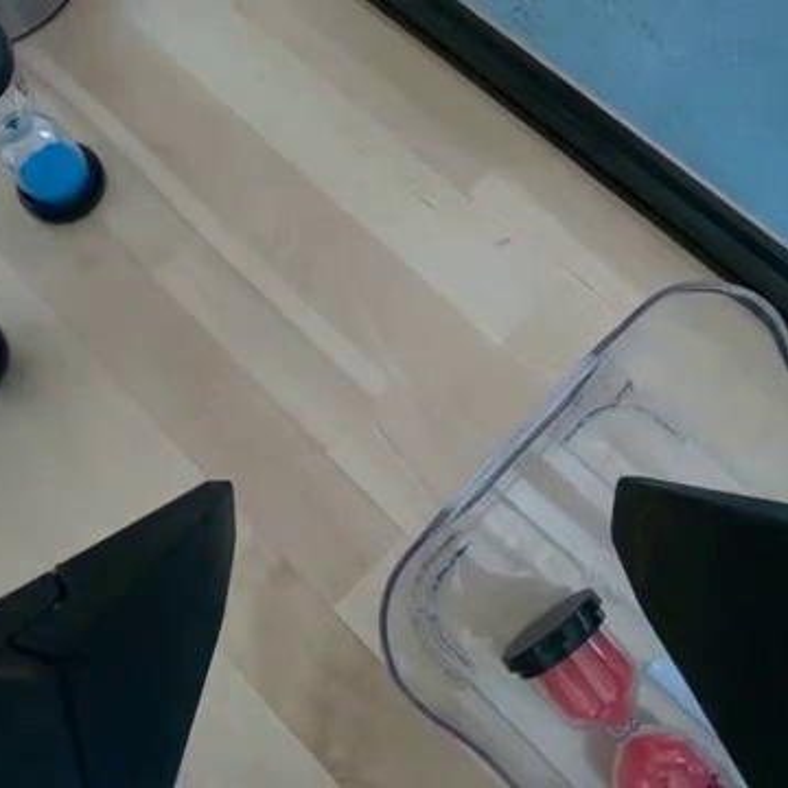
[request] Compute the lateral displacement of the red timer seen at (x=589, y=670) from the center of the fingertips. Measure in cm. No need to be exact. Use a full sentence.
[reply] To be in line with the red timer seen at (x=589, y=670), the fingertips should slide 7 centimeters right.
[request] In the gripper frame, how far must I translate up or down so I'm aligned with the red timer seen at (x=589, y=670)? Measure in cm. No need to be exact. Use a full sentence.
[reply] The vertical component of the red timer seen at (x=589, y=670)'s offset from the gripper axis, in the wrist image, is 14 centimeters down.
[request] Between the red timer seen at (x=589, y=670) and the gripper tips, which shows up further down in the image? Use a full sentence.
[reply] The red timer seen at (x=589, y=670) is further down in the image.
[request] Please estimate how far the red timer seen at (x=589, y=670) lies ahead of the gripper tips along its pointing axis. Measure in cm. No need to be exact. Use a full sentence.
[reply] Looking down the gripper's axis, the fingertips are behind the red timer seen at (x=589, y=670) by 12 centimeters.
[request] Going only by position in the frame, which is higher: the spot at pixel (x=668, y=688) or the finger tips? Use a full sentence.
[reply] In the frame, the finger tips appear higher than the spot at pixel (x=668, y=688).
